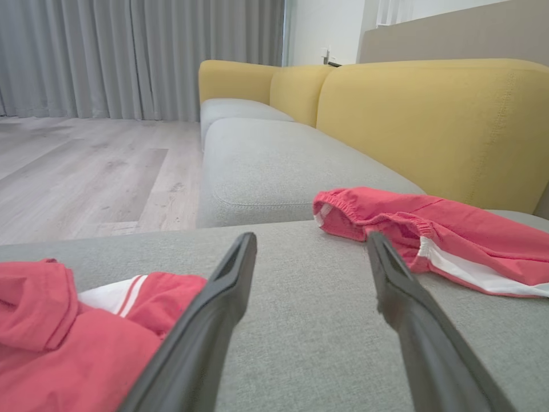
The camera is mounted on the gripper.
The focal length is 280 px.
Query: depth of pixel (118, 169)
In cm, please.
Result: roughly 171.0 cm
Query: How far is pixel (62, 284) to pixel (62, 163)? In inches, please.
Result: roughly 75.0 in
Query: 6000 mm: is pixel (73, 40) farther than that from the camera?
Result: no
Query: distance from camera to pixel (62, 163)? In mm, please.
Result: roughly 1755 mm
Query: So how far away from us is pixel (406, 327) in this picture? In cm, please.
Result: roughly 6.9 cm
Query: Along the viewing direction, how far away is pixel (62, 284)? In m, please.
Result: roughly 0.211 m
